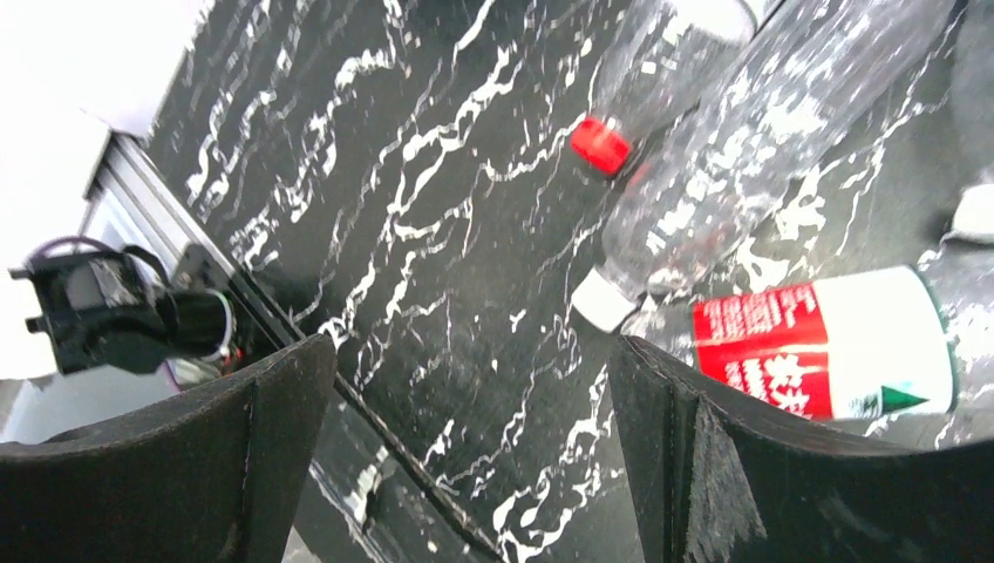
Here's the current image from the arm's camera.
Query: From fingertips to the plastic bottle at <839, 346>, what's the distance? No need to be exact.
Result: ~15 cm.
